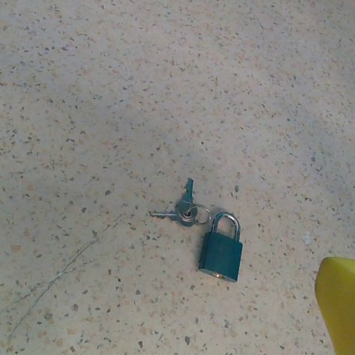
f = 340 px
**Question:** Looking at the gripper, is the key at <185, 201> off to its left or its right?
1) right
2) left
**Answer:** 1)

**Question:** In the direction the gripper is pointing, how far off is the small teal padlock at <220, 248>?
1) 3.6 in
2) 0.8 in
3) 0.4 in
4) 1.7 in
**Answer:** 1)

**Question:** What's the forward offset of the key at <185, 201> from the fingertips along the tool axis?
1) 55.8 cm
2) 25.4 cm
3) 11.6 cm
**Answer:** 3)

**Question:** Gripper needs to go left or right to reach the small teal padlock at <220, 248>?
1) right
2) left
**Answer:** 1)

